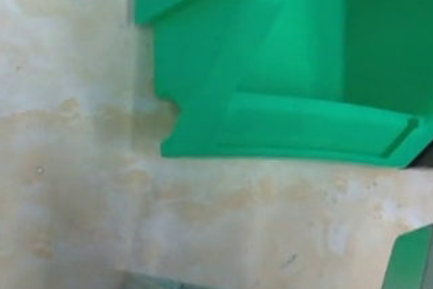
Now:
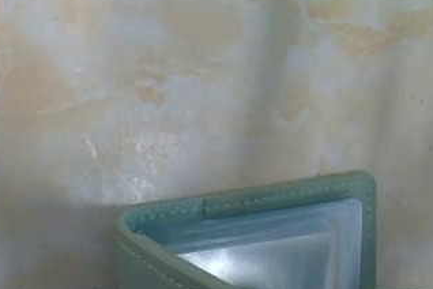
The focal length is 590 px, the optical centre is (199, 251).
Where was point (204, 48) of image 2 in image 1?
[80, 221]
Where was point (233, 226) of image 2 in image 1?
out of view
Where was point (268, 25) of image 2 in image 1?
[126, 205]
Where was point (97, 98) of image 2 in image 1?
[4, 256]
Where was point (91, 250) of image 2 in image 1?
out of view
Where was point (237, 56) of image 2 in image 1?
[104, 225]
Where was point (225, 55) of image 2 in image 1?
[95, 225]
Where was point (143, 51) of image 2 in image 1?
[37, 225]
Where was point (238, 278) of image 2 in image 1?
out of view
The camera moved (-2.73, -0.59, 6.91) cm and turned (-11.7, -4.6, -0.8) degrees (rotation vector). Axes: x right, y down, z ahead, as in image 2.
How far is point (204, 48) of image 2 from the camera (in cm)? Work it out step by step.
Same point in image 1: (80, 221)
Lens distortion: small
With the camera's turn undone = (80, 221) rotated by (11.7, 4.6, 0.8) degrees = (127, 97)
Shift in x = 127 − 204 = -77 px
Pixels from centre = 127 − 199 = -72 px
Depth = (focal length × move right − pixels from centre × move ahead) ÷ shift = (590 × (-2.73) − (-72) × 6.91) ÷ (-77) = (-1610.7 − (-497.52)) ÷ (-77) = -1113.18 ÷ (-77) = 14.5 cm
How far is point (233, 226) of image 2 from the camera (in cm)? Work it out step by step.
Same point in image 1: out of view, so can't triangulate
Depth by eye ≈ 15.9 cm
